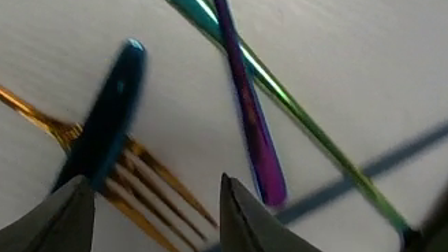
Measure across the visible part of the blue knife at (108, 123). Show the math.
True size: about 1.7 cm
Opposite edges: (88, 113), (126, 133)
Size in pixels = sqrt((126 - 88)^2 + (133 - 113)^2) = 43 px
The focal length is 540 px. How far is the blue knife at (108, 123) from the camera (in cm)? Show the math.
Distance from the camera = focal length * true size / size in pixels = 540 * 1.7 / 43 = 21.3 cm
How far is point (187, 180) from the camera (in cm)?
21.9
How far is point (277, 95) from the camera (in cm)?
21.2
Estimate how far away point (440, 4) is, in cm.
20.7
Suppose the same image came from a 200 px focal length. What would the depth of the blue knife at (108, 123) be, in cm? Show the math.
Distance from the camera = focal length * true size / size in pixels = 200 * 1.7 / 43 = 7.9 cm
